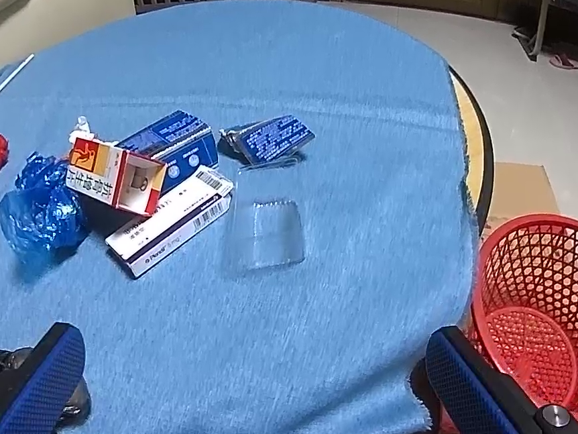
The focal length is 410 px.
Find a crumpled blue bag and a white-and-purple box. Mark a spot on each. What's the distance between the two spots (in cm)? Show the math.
Crumpled blue bag: at (42, 217), depth: about 31.9 cm
White-and-purple box: at (169, 229), depth: about 33.3 cm
Difference in the image plane: about 11.1 cm
Depth difference = 33.3 - 31.9 = 1.4 cm
Distance = sqrt(difference in the image plane^2 + depth difference^2) = sqrt(11.1^2 + 1.4^2) = 11.2 cm
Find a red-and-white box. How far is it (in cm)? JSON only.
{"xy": [114, 179], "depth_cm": 31.2}
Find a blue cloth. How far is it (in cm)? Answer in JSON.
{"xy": [245, 337], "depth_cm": 27.3}
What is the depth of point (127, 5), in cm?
104.8
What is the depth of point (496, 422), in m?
0.07
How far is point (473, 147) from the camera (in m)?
0.38
